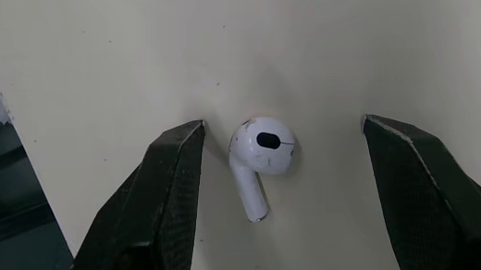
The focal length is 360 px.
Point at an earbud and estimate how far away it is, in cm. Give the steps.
Pixel: (262, 143)
Endpoints: (240, 195), (276, 119)
Size in pixels = √((276 − 240)² + (195 − 119)²) = 84 px
True size ≈ 2.4 cm
Distance = focal length × true size / size in pixels = 360 × 2.4 / 84 = 10.3 cm
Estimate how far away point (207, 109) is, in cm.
10.1
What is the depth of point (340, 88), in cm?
9.9
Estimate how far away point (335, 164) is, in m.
0.102
